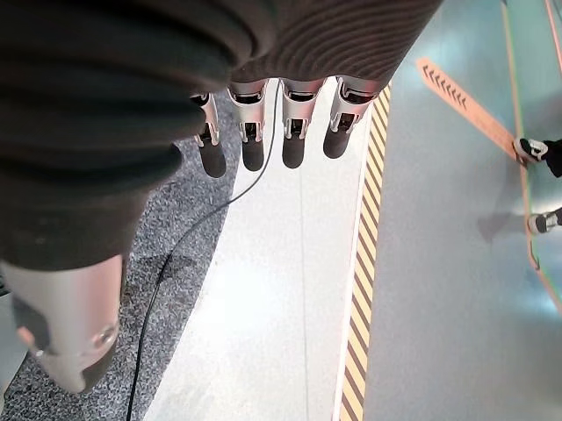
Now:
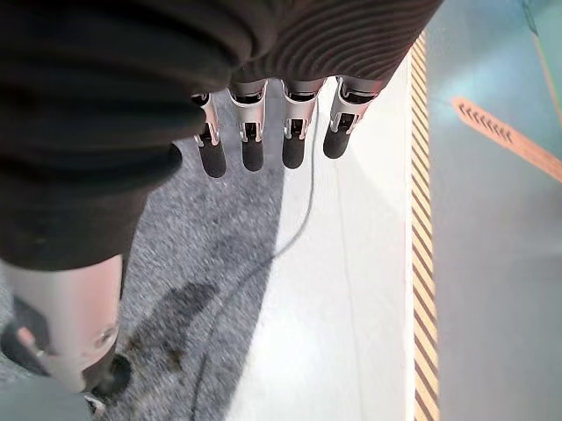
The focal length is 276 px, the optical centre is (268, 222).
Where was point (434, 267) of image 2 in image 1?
[380, 217]
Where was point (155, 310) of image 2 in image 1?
hidden
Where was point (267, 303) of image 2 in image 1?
[222, 244]
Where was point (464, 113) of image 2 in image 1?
[426, 75]
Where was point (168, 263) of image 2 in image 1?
hidden
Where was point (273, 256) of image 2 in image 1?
[229, 201]
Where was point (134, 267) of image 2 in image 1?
hidden
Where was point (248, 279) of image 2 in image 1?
[202, 221]
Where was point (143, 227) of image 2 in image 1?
hidden
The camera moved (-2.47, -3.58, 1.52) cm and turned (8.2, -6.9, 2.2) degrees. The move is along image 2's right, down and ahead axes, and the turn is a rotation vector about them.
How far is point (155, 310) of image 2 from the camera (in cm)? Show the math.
Match in image 1: hidden, so can't triangulate
Depth ≈ 51.8 cm
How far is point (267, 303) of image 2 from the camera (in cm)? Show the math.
Match in image 1: (222, 244)
Lens distortion: small
Corrected for the turn = (222, 244) rotated by (-8.2, 6.9, -2.2) degrees = (257, 285)
Disparity in y = 285 - 303 = -18 px
Pixels from centre = 285 - 222 = 63 px
Depth = (focal length · move down - pixels from centre · move ahead) / disparity = (276 · (-3.58) - 63 · 1.52) / (-18) = (-988.08 - 95.76) / (-18) = -1083.84 / (-18) = 60.2 cm
